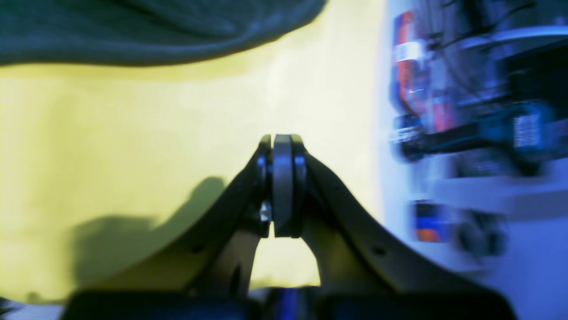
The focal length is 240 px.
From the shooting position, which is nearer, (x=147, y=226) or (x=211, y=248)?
(x=211, y=248)

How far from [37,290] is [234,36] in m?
0.216

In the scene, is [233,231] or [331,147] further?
[331,147]

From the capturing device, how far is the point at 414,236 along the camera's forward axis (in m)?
0.502

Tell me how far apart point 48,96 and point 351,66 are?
32.4 centimetres

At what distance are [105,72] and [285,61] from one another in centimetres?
16.2

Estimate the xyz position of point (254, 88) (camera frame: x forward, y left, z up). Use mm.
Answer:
(226, 28, 67)

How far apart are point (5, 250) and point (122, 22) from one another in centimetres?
14.3

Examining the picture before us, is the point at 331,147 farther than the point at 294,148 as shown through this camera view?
Yes

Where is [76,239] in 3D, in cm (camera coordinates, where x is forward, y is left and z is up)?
(13.5, 11.7, -4.5)

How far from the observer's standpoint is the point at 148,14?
168 mm

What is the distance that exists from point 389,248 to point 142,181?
0.155 meters

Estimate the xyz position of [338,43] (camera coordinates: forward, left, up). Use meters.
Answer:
(0.323, -0.073, 0.155)

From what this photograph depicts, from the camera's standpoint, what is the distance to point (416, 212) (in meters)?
0.518

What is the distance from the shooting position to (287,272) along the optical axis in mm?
244

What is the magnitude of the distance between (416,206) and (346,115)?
1.032 ft

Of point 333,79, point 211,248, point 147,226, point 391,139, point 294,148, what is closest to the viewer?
point 211,248

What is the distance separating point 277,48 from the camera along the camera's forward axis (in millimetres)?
248

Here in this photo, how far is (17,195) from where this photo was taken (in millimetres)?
120

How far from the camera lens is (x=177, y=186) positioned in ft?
0.571

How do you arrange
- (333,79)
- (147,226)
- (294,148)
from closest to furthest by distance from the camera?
(294,148)
(147,226)
(333,79)

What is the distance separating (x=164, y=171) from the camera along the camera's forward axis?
16.9cm

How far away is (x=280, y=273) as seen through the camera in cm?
23.7
